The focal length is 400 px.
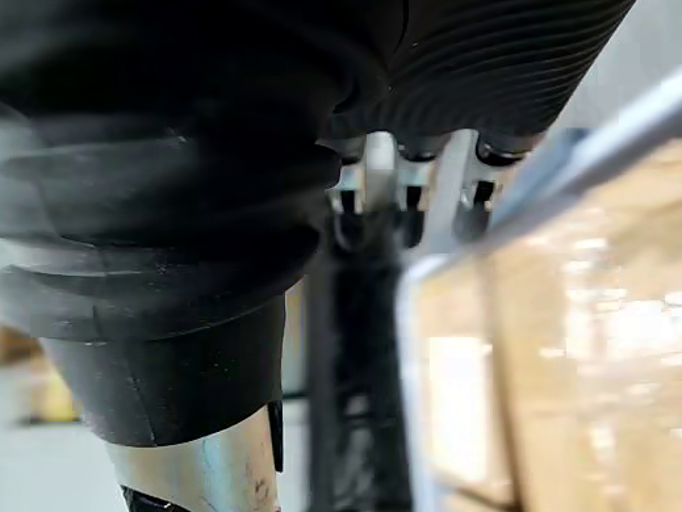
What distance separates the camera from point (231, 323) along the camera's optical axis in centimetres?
7.7

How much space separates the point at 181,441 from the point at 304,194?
0.059 meters

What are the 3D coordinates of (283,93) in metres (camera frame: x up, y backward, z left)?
(0.022, -0.058, 0.008)

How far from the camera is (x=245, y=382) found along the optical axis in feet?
0.279

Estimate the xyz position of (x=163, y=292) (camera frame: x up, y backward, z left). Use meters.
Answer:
(-0.006, -0.064, 0.028)

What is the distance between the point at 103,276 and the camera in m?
0.063

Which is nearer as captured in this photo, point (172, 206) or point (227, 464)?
point (172, 206)

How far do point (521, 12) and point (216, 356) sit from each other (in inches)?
3.26

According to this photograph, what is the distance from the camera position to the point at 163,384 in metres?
0.076

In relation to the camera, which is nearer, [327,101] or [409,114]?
[327,101]

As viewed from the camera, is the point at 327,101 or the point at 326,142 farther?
the point at 326,142

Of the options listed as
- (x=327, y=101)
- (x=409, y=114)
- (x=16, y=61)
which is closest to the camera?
(x=16, y=61)

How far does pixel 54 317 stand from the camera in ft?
0.210

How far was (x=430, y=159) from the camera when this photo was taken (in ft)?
0.504

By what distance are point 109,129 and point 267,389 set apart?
0.061 meters

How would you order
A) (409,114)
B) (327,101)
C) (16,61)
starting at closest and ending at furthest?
(16,61) < (327,101) < (409,114)

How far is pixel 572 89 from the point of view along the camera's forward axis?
96 mm

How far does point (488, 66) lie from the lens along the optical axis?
8.2 centimetres

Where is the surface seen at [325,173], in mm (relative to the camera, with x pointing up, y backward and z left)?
(14, -72, 3)

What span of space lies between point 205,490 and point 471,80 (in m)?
0.110

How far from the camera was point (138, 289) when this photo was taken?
2.48 inches

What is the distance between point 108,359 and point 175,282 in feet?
0.072
